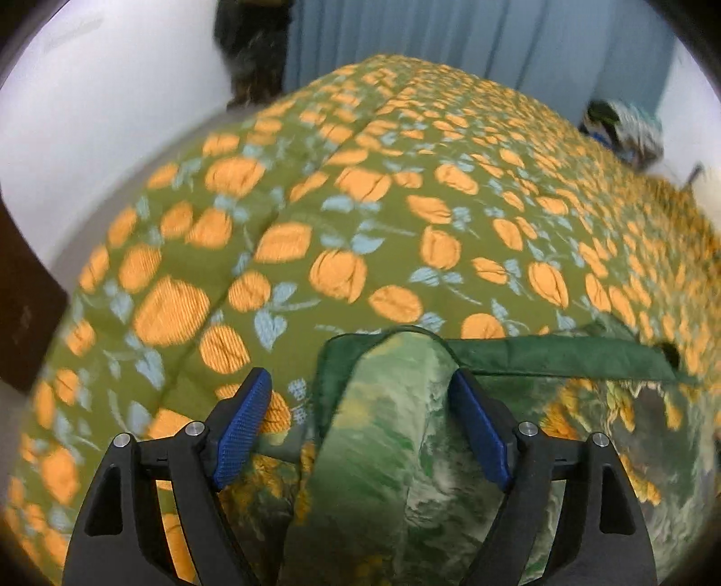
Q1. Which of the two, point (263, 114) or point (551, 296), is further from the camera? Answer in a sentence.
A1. It would be point (263, 114).

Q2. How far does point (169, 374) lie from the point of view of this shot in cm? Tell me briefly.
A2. 11.9 cm.

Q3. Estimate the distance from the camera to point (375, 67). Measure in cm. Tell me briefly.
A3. About 54.4 cm.

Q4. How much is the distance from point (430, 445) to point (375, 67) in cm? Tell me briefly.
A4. Close to 80.0 cm.

